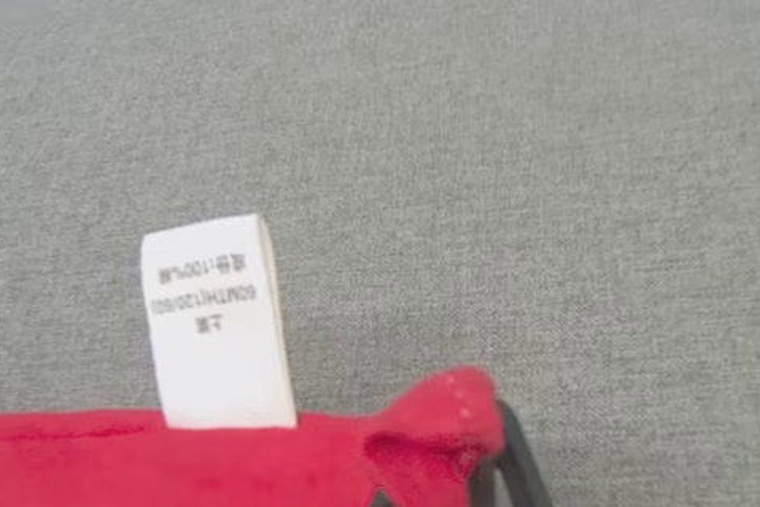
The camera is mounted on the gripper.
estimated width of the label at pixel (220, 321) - 0.8 in
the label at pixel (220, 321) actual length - 1.3 in
